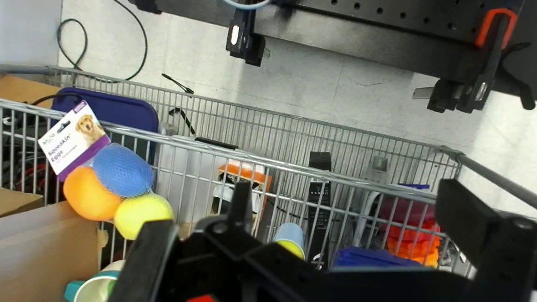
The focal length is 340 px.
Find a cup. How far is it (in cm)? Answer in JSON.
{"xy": [86, 293], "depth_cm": 51.0}
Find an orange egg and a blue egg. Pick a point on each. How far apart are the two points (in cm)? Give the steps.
Orange egg: pixel (94, 202), depth ~ 46.1 cm
Blue egg: pixel (123, 170), depth ~ 44.6 cm
Difference across the image ~ 6.4 cm
Depth difference = 46.1 - 44.6 = 1.5 cm
Total distance = sqrt(difference across the image**2 + depth difference**2) = sqrt(6.4**2 + 1.5**2) = 6.6 cm
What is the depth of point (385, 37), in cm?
40.3
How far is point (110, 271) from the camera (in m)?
0.49
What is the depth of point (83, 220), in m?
0.51
